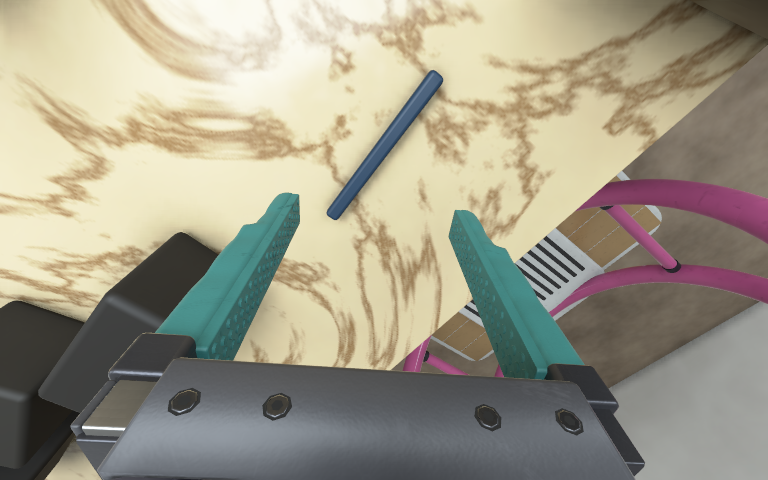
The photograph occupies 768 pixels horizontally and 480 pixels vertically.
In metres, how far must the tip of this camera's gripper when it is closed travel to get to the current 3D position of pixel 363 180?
0.130

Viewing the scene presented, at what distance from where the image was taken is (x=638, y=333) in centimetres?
143.2

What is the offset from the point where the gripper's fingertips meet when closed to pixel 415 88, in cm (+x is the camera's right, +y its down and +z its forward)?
(3.0, -11.4, 9.5)

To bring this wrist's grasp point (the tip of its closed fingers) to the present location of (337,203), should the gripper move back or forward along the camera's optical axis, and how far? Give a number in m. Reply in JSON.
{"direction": "forward", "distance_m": 0.133}

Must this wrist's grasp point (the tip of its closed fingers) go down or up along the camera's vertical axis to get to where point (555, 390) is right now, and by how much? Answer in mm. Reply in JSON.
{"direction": "down", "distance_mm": 43}

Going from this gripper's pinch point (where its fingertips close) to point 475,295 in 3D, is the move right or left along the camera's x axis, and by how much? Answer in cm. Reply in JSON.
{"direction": "right", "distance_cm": 4.0}

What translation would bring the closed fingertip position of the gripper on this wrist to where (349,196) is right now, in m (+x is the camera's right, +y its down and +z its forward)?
(-0.029, -0.028, 0.130)

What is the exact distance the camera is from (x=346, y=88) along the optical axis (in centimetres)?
26.2

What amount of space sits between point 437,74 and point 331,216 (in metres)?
0.155

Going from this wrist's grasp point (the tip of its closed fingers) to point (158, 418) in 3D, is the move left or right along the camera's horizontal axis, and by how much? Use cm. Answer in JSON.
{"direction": "left", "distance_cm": 3.2}

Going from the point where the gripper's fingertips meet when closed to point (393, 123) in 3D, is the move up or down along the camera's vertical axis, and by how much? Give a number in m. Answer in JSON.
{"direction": "up", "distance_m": 0.086}

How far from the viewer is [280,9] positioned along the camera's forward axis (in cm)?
23.5

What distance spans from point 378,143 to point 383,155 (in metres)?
0.011

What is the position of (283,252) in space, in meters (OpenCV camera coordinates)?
(-0.044, 0.005, 0.137)

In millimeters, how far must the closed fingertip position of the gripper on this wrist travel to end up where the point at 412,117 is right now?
134

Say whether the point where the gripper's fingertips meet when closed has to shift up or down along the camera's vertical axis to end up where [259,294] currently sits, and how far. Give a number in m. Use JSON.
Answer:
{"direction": "down", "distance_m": 0.032}

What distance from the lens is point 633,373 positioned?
1.573 metres

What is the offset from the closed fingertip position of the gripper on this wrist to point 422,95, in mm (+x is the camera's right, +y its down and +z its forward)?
(35, -105, 87)

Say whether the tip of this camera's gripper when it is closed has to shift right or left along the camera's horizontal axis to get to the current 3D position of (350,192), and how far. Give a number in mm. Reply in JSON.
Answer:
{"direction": "left", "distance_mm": 28}
